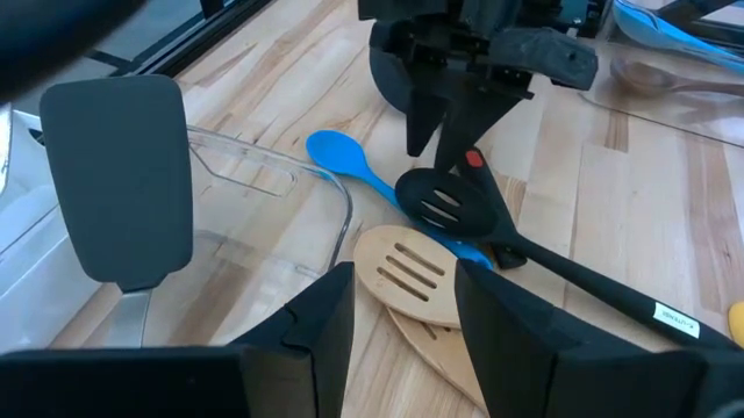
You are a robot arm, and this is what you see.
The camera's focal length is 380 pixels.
Grasp planning: width of the grey spatula at x=112, y=117?
Options: 10.2 centimetres | 4.8 centimetres | 7.0 centimetres
7.0 centimetres
What's the camera's distance to the grey spatula at x=112, y=117?
Options: 11.3 centimetres | 21.5 centimetres
21.5 centimetres
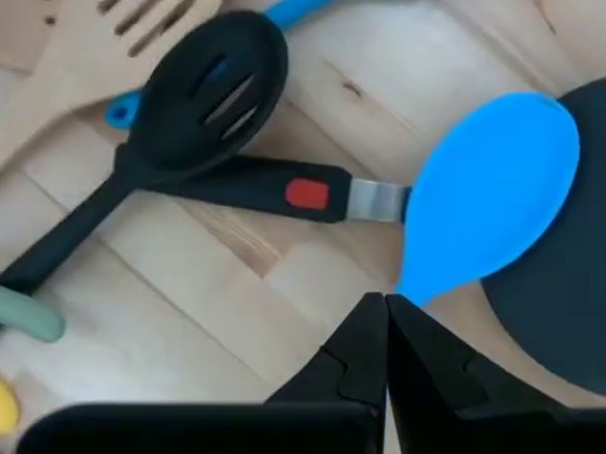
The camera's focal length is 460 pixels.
Grasp planning: width of the blue silicone spoon at x=497, y=176?
Options: 5.6 centimetres | 21.0 centimetres | 10.8 centimetres
5.6 centimetres
What's the camera's distance to the blue silicone spoon at x=497, y=176?
Options: 19.1 centimetres | 27.4 centimetres
19.1 centimetres
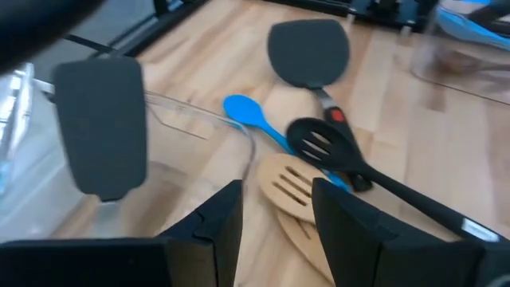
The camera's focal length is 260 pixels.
Grasp planning: width of the black spatula at x=100, y=102?
Options: 14.4 centimetres | 6.9 centimetres
6.9 centimetres
What's the camera's distance to the blue spoon at x=243, y=110?
Options: 7.5 centimetres | 34.8 centimetres | 16.2 centimetres | 3.5 centimetres
34.8 centimetres
